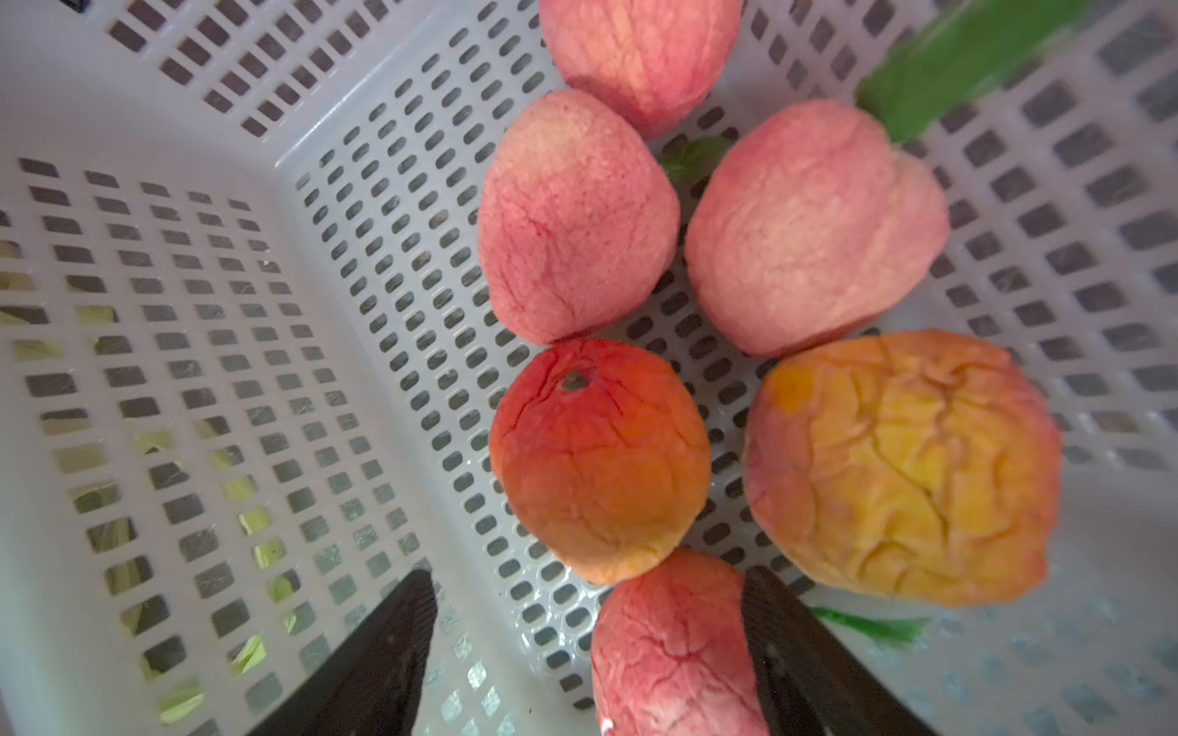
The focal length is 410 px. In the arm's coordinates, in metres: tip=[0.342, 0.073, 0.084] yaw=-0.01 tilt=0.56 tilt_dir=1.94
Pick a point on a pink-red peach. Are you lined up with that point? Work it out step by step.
Pink-red peach: at (676, 650)
Going straight down, the gripper lands at: (599, 563)
Gap right in the picture ≈ 0.020 m
Gap up in the picture ≈ -0.020 m
Picture right, in the arm's axes = (cos(yaw), sin(yaw)) = (cos(-0.01), sin(-0.01)) = (1.000, -0.010)
Picture up, in the arm's axes = (-sin(yaw), cos(yaw)) = (0.010, 1.000)
Move = gap right × picture right + gap up × picture up = 0.020 × (1.000, -0.010) + (-0.020) × (0.010, 1.000) = (0.020, -0.020) m
New position = tip + move = (0.342, 0.073) + (0.020, -0.020) = (0.362, 0.053) m
Length of the move = √(0.020² + (-0.020)²) = 0.028 m
Lined up (within 0.02 m)? 0.028 ≥ 0.02, so no
